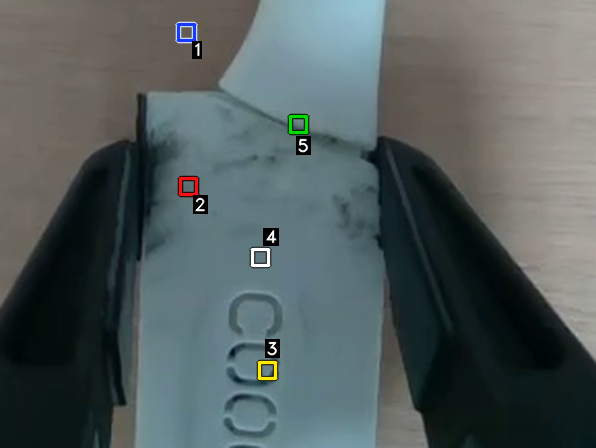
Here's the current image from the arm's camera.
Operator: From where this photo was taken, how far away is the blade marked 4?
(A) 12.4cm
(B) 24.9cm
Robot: A
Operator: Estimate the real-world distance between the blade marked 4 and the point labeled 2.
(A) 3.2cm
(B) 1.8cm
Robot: B
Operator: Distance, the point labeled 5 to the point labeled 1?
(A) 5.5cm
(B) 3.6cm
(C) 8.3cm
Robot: B
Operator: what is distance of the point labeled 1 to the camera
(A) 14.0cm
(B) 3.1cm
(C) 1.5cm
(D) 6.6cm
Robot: A
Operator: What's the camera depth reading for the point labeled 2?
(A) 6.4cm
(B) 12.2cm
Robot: B
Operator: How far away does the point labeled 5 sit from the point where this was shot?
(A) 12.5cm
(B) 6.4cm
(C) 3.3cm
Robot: A
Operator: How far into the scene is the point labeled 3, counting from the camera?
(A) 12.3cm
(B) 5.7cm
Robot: A
